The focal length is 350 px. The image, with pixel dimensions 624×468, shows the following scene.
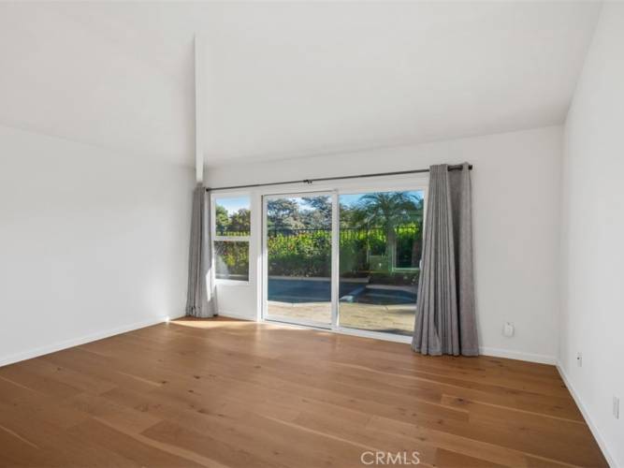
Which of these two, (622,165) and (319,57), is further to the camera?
(319,57)

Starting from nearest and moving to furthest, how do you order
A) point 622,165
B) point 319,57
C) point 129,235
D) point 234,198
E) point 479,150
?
point 622,165
point 319,57
point 479,150
point 129,235
point 234,198

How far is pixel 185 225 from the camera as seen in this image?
541 cm

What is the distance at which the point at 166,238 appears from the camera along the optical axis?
5.07m

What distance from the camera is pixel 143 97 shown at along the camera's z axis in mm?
3193

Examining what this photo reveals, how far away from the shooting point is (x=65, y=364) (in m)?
3.30

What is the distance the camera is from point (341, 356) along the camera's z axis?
12.1ft

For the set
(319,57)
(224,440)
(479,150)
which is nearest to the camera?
(224,440)

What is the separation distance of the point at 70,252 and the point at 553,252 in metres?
5.15

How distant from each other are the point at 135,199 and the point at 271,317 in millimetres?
2547

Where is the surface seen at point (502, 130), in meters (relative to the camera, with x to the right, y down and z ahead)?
(1.97, -1.07, 3.67)

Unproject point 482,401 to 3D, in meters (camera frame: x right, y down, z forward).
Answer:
(1.31, 1.29, 2.73)

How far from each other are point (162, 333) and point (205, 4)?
3.81 m

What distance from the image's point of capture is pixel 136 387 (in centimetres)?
285

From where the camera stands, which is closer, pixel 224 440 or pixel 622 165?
pixel 622 165

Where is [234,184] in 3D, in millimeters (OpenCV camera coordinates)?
(-1206, -756, 5279)

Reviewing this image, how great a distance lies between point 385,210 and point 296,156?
1.42m

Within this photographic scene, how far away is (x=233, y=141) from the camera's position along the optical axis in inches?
166

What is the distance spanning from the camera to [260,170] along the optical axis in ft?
16.8

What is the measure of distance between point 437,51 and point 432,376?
269 cm

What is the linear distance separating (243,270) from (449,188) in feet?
10.4

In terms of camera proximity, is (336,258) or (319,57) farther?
(336,258)

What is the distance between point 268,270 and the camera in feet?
17.2
